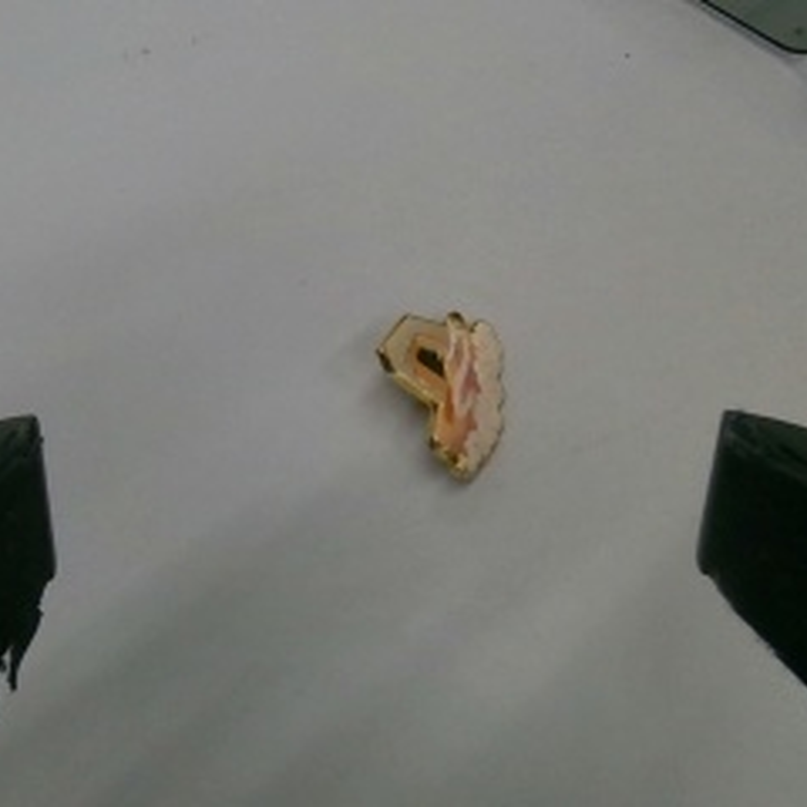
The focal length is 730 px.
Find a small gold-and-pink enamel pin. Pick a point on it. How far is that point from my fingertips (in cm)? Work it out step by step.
Where the fingertips would meet: at (361, 452), depth ≈ 11.4 cm
Small gold-and-pink enamel pin: at (448, 395), depth ≈ 15.0 cm
Forward = object depth - fingertip depth = 15.0 - 11.4 = 3.6 cm
Right of the fingertips ≈ 2.1 cm
Down from the fingertips ≈ -0.9 cm
Distance = √(forward² + right² + down²) = √(3.6² + 2.1² + (-0.9)²) = 4.3 cm
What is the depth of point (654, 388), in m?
0.165
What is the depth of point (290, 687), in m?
0.130
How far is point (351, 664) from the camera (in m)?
0.132
